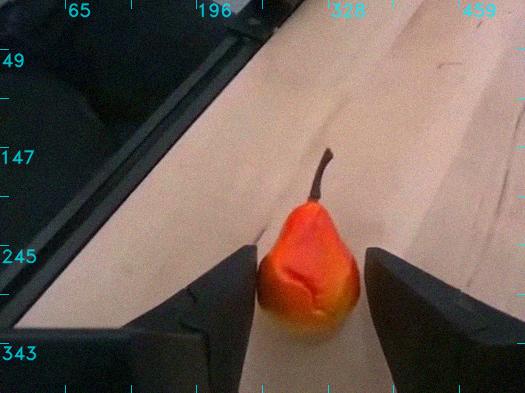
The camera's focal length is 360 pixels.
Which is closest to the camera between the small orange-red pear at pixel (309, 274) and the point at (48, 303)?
Comparing the small orange-red pear at pixel (309, 274) with the point at (48, 303), the nearer to the camera is the small orange-red pear at pixel (309, 274).

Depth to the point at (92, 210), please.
Along the camera's viewing axis, the point at (92, 210) is 0.150 m out.

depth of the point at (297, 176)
As far as I can tell, the point at (297, 176) is 0.143 m from the camera.

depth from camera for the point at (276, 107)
The distance from the camera to the point at (276, 107) is 0.162 m.

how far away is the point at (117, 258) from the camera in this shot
As far as I can tell, the point at (117, 258) is 0.138 m from the camera.

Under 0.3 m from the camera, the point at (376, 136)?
yes

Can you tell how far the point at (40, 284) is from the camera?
The point at (40, 284) appears at a camera distance of 0.138 m.

